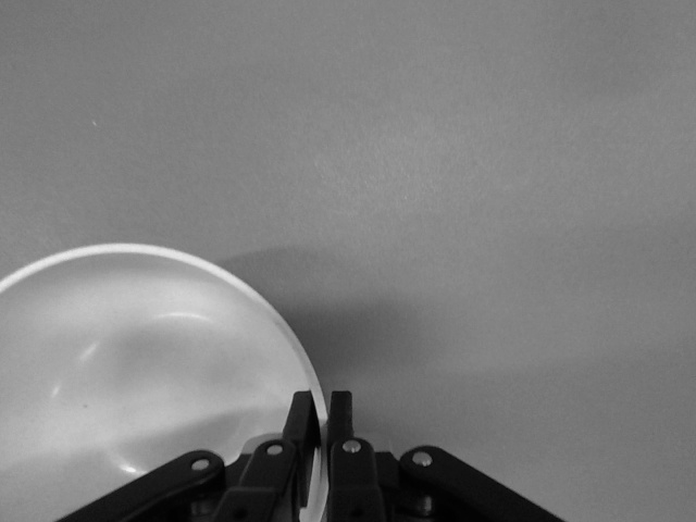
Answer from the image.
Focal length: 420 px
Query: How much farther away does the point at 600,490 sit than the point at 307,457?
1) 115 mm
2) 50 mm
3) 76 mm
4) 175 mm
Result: 2) 50 mm
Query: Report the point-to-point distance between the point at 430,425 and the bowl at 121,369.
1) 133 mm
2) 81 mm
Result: 1) 133 mm
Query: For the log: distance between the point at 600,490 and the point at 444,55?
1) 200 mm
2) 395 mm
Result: 1) 200 mm
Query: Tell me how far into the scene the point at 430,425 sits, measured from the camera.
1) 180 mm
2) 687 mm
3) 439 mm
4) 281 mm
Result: 1) 180 mm
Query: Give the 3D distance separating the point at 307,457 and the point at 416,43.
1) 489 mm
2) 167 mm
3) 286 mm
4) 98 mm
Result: 2) 167 mm
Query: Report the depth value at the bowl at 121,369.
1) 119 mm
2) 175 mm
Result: 2) 175 mm
